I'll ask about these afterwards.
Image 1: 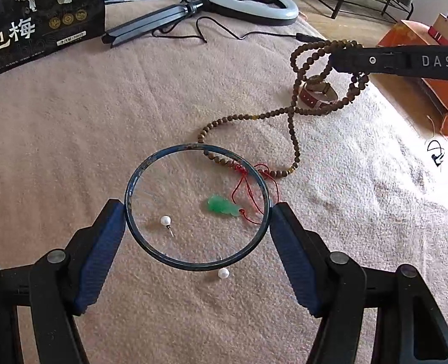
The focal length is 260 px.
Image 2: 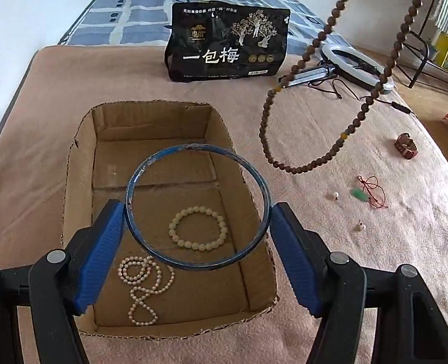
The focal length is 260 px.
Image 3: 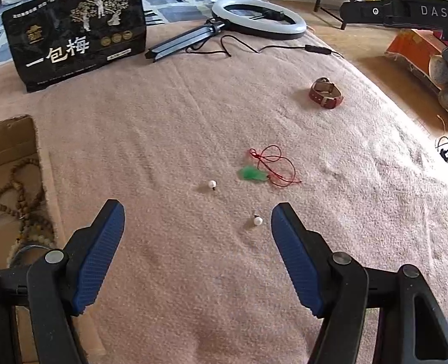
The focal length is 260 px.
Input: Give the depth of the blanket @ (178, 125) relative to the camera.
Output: It's 334 mm away.
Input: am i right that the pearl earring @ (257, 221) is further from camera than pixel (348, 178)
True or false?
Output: False
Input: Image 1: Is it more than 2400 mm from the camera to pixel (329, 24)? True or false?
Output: False
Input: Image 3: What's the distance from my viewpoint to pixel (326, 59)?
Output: Depth: 514 mm.
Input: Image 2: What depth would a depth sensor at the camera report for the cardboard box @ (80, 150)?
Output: Around 264 mm.
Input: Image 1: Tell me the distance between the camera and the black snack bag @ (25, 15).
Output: Its depth is about 210 mm.
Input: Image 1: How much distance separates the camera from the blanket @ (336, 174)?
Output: It's roughly 290 mm from the lens.
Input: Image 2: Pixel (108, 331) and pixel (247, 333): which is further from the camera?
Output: Pixel (247, 333) is farther.
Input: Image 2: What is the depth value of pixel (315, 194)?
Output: I'd estimate 358 mm.
